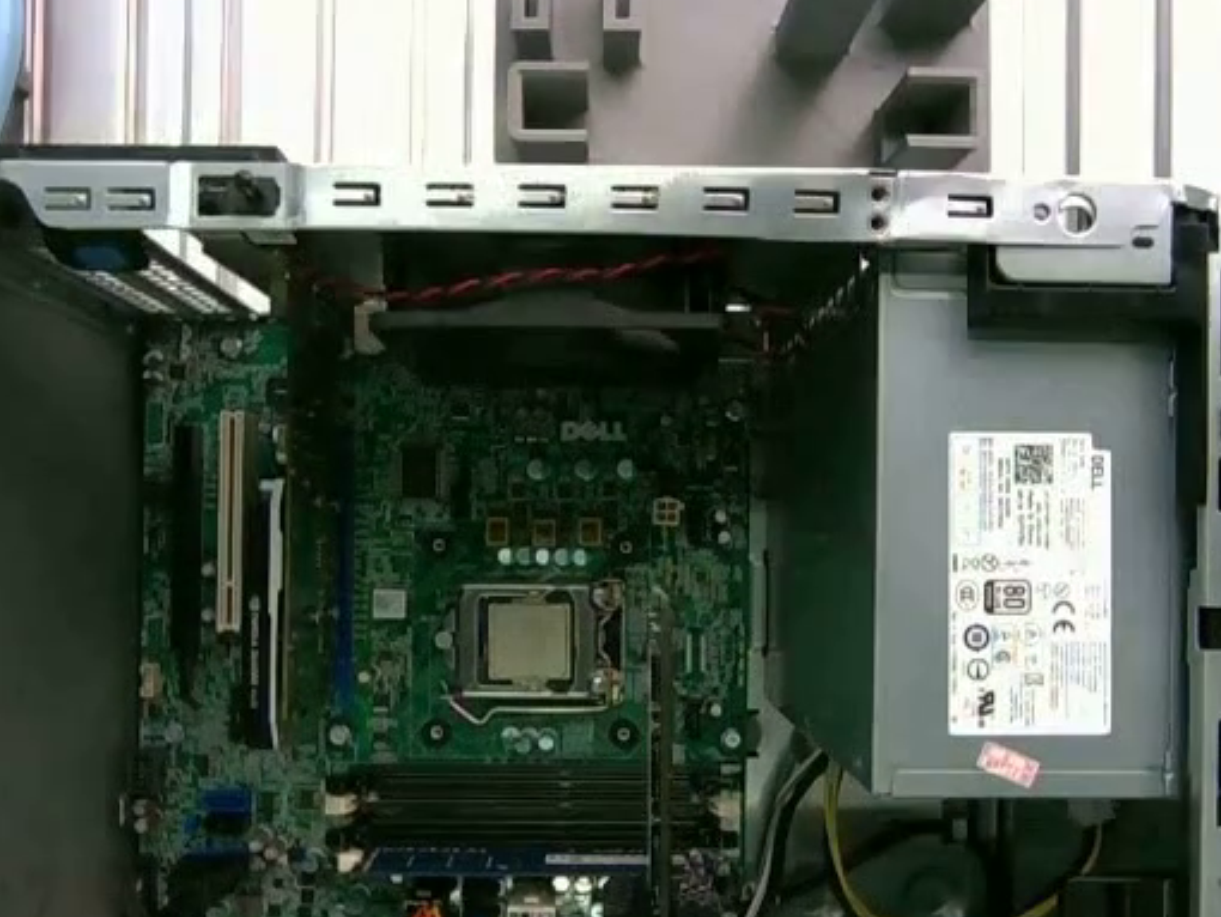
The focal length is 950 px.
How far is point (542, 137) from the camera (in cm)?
35.4
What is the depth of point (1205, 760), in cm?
23.3
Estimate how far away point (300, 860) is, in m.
0.376
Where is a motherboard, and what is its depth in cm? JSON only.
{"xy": [408, 578], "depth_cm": 38.0}
